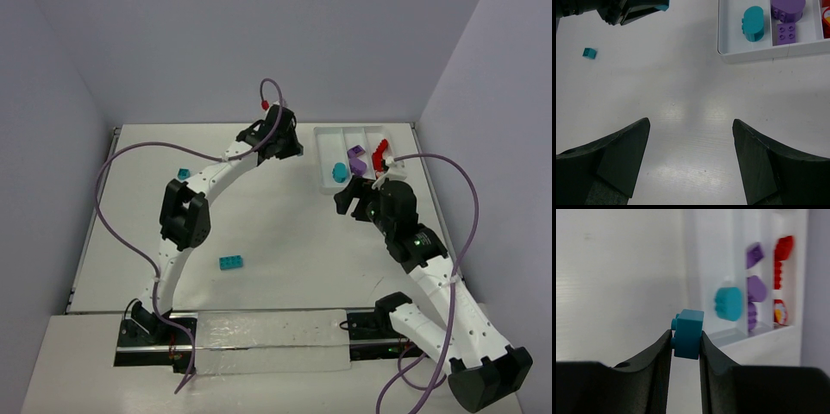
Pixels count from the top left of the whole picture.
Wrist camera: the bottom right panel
Q1. The small teal lego brick near (689,333) — real length?
A1. about 1.6 in

Q2. Is the small teal lego brick near (689,333) more than 1.4 in in width? Yes or no?
A2. no

Q3. Determine the distance from the small teal lego brick near (689,333) to the white tray near (740,334).
A3. about 9.2 in

